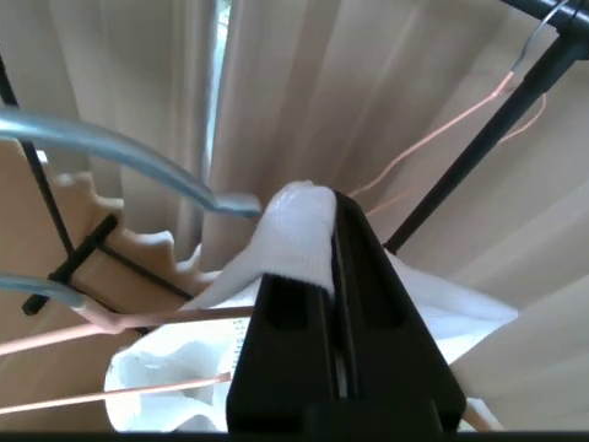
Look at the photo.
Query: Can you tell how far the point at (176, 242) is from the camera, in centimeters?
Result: I'd estimate 132.6 centimeters.
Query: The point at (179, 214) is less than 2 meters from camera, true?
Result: Yes.
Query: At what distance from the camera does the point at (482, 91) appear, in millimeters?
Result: Its depth is about 554 millimeters.
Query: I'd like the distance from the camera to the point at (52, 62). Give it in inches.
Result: The depth is 37.8 inches.
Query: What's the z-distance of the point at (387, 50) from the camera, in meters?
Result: 0.617 meters.
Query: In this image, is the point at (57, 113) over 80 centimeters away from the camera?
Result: Yes.
